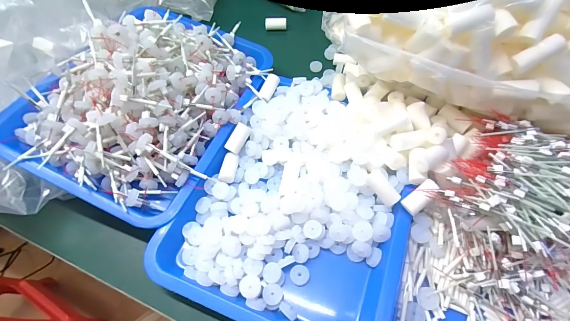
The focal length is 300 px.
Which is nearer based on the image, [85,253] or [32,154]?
[32,154]

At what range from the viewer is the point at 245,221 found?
0.343 m

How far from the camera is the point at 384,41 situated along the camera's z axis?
337mm

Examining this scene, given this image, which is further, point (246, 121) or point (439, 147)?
point (246, 121)

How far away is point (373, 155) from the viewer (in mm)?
364

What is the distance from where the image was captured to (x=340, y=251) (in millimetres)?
343

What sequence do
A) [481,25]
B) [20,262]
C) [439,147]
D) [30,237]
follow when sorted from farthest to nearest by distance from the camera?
[20,262] → [30,237] → [439,147] → [481,25]

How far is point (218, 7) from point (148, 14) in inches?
10.37

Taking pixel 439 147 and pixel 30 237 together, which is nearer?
pixel 439 147

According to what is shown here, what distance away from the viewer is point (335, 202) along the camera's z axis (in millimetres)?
348

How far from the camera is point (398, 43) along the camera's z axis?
33.5 centimetres

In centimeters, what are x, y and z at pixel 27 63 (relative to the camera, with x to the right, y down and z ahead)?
(-36.0, -13.6, 42.0)

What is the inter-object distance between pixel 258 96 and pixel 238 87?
0.038m

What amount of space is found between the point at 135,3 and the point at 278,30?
10.09 inches

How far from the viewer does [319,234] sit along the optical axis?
0.337 m

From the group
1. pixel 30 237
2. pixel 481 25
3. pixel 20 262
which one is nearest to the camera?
pixel 481 25

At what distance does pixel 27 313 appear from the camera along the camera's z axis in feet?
3.317

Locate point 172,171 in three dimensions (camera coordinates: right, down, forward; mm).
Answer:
(-134, 13, 358)

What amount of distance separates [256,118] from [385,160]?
18.1 cm

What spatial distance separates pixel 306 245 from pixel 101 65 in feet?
1.031

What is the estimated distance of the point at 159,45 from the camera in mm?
405

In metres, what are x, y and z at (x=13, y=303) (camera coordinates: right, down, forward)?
(-1.014, 0.533, 1.122)

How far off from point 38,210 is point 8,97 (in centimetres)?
15.5
